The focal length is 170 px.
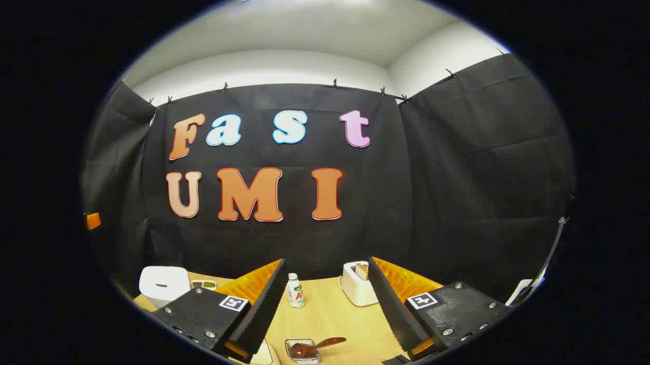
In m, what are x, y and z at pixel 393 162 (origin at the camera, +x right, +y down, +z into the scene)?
(0.435, -0.143, 1.004)

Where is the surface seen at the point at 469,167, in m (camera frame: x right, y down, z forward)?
(0.716, -0.093, 0.599)

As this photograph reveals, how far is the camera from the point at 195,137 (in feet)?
2.596

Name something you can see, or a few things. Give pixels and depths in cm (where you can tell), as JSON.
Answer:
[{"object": "toaster", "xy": [356, 284], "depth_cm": 48.8}, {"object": "small bottle", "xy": [295, 291], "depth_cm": 50.6}, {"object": "small glass dish", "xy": [303, 351]}]

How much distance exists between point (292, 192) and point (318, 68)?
1449mm

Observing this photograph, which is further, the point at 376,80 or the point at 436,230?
the point at 376,80

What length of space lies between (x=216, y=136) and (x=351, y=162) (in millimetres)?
835

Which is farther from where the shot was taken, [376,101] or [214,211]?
[376,101]

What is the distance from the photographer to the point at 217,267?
737 mm

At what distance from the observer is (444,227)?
0.705 metres

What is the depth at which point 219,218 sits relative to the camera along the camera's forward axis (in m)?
0.780

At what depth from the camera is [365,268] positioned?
1.762ft

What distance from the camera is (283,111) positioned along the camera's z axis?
92.4 cm

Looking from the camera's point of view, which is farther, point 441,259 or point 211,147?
point 211,147

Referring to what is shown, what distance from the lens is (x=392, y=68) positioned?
64.82 inches

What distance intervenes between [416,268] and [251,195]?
3.599 feet

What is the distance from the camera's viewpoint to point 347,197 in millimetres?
942

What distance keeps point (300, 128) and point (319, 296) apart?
1.005 meters
